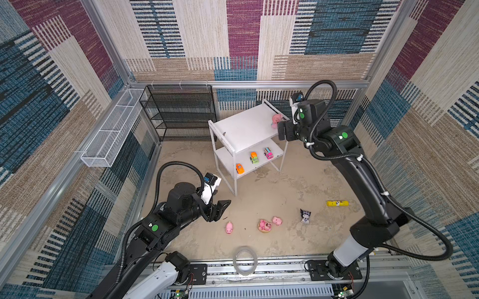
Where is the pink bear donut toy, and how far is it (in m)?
(264, 226), 0.837 m
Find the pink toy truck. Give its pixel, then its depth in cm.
(268, 154), 89.9 cm
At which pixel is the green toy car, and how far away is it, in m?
(253, 157), 0.884 m
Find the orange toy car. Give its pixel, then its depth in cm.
(240, 169), 84.5 cm
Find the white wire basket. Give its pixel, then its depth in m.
(102, 150), 0.720 m
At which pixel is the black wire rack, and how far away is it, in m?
(177, 112), 1.120 m
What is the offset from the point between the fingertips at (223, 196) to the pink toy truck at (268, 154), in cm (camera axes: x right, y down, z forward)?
19.6, -15.3, 21.0
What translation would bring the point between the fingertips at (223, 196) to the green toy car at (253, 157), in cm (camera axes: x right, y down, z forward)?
12.4, -13.9, 19.6
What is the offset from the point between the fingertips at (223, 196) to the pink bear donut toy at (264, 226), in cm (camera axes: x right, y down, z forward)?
16.9, 16.5, 14.9
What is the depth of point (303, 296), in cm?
70.9
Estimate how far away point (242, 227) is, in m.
0.864
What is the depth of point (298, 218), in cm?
89.2
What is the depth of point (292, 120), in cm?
61.3
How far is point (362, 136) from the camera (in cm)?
103.5
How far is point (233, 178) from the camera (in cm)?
83.6
